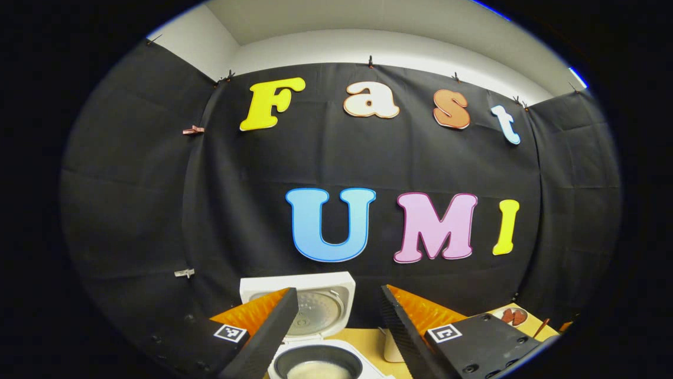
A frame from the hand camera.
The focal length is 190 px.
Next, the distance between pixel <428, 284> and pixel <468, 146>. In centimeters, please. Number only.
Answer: 68.2
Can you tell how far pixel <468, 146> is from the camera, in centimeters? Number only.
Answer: 66.9
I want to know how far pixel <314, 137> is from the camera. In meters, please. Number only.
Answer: 0.712
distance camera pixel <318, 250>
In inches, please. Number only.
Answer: 25.6
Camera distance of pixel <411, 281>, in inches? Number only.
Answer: 24.1
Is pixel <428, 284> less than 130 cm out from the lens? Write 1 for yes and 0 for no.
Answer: 1
